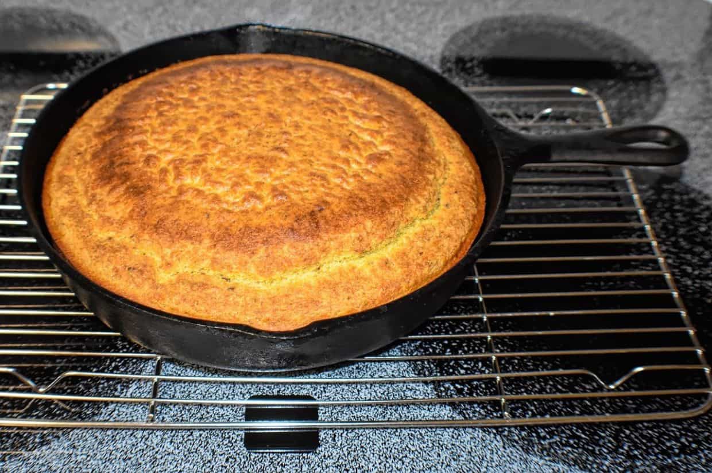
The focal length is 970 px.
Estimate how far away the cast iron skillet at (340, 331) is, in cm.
53.4
